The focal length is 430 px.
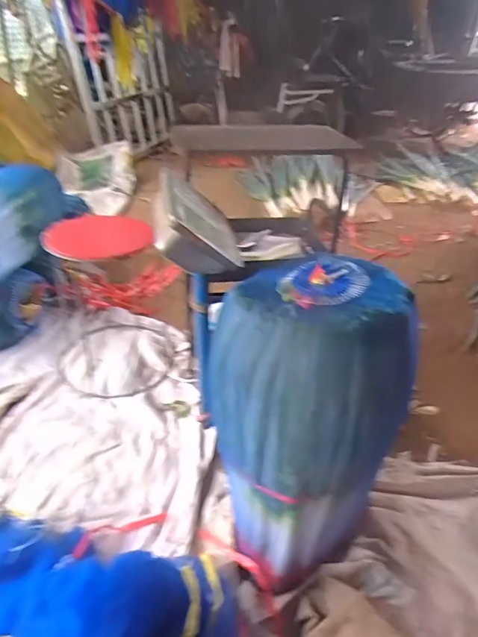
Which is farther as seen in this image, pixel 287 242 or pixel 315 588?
pixel 287 242

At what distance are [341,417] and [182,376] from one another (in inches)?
31.96

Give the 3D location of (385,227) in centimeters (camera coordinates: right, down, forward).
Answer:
(77.7, -48.7, 226.5)

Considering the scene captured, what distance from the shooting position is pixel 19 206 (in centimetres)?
142.7

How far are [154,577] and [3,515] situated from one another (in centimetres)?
38.4

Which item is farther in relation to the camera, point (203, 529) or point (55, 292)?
point (55, 292)

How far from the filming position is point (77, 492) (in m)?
0.954

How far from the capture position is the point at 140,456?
1.079 m

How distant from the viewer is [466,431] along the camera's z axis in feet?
3.777

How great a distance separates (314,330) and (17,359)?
112.3cm

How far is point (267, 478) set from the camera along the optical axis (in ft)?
1.988

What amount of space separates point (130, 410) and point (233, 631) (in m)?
0.590

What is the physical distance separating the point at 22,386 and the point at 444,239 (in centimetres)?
196.3

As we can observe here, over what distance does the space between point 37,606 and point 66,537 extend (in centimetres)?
27.1

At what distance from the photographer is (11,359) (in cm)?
131.8

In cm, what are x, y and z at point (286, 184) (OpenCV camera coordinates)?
(31.1, -87.8, 278.8)

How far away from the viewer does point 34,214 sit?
1471 millimetres

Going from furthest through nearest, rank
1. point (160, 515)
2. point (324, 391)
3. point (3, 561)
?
point (160, 515) > point (3, 561) > point (324, 391)

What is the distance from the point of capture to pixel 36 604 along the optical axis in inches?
23.10

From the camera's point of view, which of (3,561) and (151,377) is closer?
(3,561)

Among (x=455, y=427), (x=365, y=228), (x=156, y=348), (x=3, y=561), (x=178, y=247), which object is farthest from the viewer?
(x=365, y=228)

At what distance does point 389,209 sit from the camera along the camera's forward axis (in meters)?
2.495

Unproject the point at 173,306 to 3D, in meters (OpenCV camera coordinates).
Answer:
(-0.247, -0.044, 1.608)
